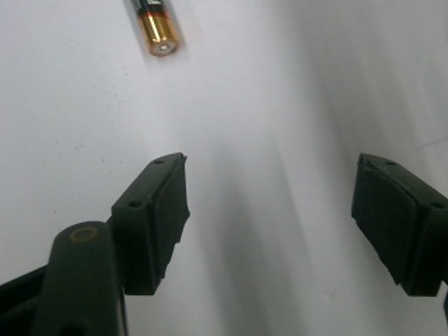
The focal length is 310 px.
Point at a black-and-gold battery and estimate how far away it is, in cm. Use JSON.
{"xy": [156, 24], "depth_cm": 13.0}
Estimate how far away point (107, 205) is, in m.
0.137
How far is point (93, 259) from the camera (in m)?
0.061
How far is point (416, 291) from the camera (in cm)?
7.4
